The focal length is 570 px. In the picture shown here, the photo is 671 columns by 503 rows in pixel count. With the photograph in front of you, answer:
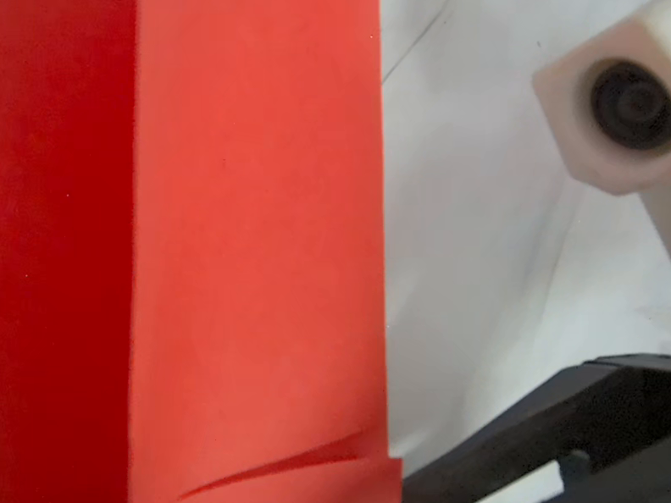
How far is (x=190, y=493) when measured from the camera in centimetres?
9.9

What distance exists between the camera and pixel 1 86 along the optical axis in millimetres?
70

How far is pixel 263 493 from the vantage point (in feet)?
0.373

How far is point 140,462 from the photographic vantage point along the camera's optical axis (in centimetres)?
8.6

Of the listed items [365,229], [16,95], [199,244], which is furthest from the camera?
[365,229]

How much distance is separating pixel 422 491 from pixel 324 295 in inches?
1.81

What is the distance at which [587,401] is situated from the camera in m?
0.150

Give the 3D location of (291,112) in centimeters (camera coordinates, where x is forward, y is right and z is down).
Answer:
(12.3, -1.0, -2.7)

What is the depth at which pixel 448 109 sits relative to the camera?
19.8cm

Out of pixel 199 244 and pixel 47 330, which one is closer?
pixel 47 330

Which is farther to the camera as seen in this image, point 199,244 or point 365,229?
point 365,229

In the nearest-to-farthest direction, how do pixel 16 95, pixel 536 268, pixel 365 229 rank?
1. pixel 16 95
2. pixel 365 229
3. pixel 536 268

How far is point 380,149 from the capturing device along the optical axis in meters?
0.154

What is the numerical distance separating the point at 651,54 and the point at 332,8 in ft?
0.194

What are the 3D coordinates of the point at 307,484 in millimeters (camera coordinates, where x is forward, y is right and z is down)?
(123, -7, 47)

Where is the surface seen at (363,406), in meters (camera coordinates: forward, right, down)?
(0.143, 0.005, 0.035)

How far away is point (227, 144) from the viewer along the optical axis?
106mm

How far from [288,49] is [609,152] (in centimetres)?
7.3

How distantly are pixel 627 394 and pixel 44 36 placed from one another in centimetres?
14.3

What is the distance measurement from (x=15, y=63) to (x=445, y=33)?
0.149 meters

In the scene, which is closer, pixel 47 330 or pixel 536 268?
pixel 47 330

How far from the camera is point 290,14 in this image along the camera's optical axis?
0.405 ft

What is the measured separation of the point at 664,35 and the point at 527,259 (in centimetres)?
13.7
